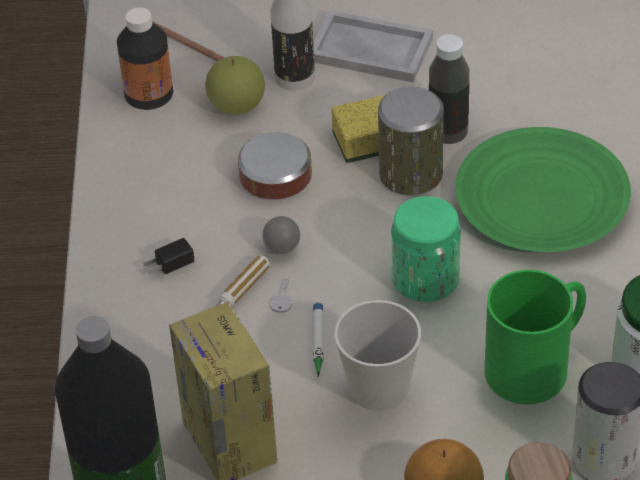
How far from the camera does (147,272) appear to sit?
88.38 inches

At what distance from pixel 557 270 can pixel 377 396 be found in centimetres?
28.4

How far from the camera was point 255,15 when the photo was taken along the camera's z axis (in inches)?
99.92

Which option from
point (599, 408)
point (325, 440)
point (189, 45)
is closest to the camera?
point (599, 408)

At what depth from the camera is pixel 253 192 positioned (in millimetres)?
2311

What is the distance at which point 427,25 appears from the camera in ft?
8.245

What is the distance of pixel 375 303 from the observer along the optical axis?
6.837 ft

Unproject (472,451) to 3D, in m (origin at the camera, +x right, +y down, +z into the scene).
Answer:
(0.152, 0.210, 1.990)

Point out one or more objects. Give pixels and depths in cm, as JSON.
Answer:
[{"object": "tray", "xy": [371, 46], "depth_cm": 248.5}, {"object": "bottle", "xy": [144, 61], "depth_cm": 236.9}]

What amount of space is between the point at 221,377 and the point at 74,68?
1981 millimetres

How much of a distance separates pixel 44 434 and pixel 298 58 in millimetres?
1066

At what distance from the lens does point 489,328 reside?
2054 millimetres

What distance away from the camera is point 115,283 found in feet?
7.334

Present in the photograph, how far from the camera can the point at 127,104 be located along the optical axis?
2434 mm

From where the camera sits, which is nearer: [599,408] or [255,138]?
[599,408]

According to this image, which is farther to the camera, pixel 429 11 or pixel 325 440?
pixel 429 11

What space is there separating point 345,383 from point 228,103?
0.423 metres

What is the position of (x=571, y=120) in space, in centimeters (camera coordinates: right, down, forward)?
(30.0, -14.3, 238.7)
